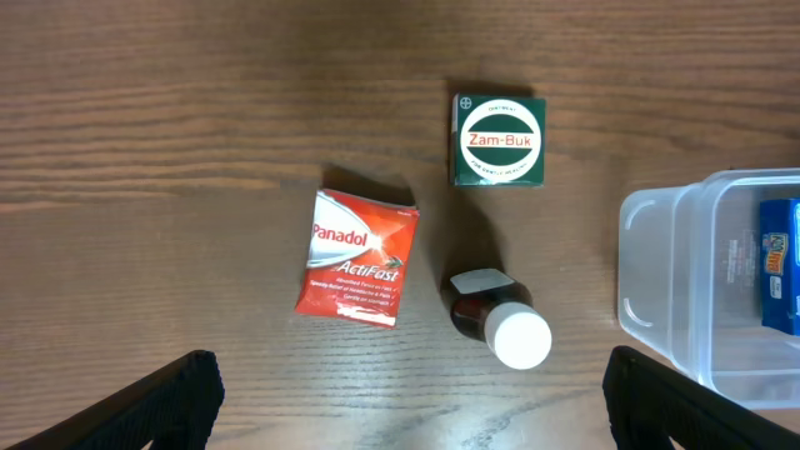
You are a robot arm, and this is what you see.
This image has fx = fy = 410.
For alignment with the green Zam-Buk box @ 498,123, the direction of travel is right.
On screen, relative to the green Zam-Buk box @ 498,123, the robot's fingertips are lower.
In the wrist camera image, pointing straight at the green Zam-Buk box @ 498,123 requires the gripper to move up.
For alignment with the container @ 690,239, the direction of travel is right.
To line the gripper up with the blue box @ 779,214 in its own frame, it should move 0.281 m right and 0.052 m down.
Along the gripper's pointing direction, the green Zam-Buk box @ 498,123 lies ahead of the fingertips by 0.211 m.
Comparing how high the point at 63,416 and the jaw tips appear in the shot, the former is lower.
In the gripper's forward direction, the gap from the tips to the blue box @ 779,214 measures 0.203 m.
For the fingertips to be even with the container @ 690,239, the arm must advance 0.131 m.
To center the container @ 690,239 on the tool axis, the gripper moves 0.163 m right and 0.035 m down.
